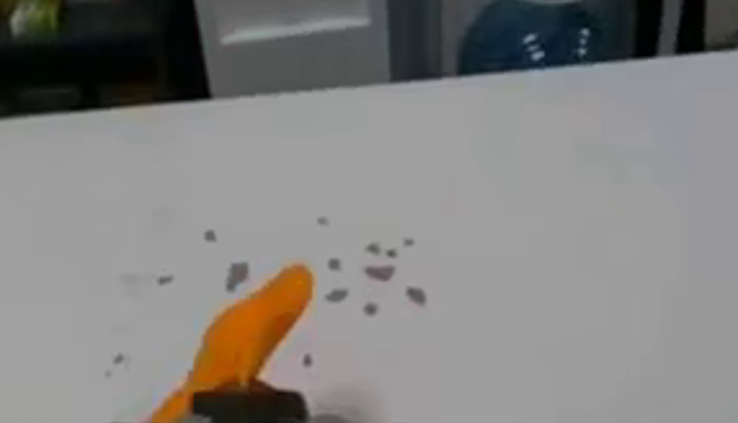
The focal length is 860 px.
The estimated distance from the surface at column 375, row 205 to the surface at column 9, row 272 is 16.1 centimetres.
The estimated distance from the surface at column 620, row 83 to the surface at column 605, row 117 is 3.2 centimetres.
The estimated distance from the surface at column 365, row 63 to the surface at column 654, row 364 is 112.9 centimetres.
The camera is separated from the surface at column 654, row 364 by 29.2 centimetres.
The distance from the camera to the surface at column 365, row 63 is 138.0 centimetres.
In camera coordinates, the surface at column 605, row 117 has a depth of 41.6 centimetres.
